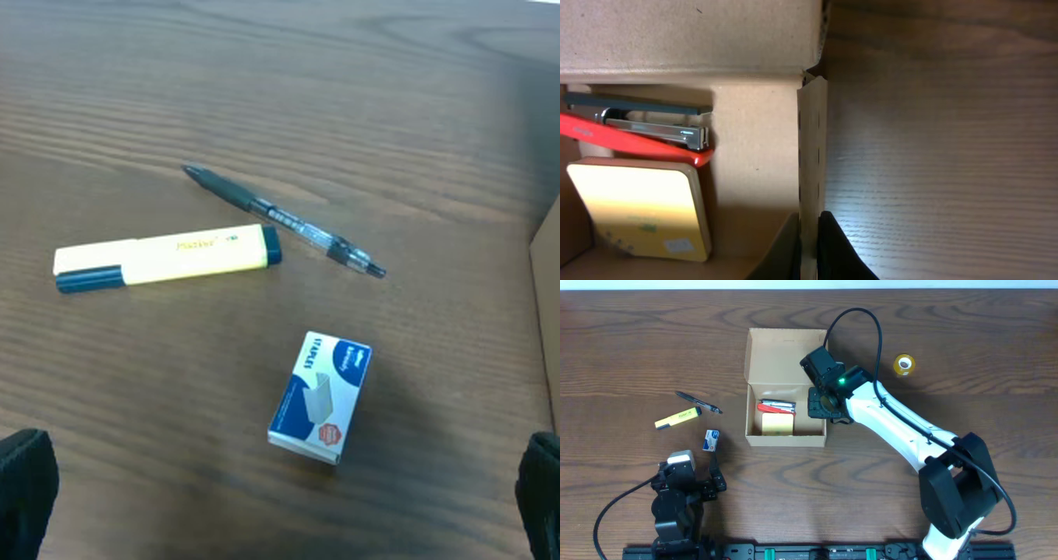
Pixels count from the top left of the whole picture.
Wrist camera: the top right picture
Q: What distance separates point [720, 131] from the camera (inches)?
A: About 6.2 inches
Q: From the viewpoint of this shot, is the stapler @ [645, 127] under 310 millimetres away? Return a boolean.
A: True
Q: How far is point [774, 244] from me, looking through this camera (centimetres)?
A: About 7.0 centimetres
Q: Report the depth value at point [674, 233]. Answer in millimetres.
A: About 157 millimetres
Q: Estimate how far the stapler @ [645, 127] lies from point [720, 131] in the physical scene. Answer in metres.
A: About 0.042 metres
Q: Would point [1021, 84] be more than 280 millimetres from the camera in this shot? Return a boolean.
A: False
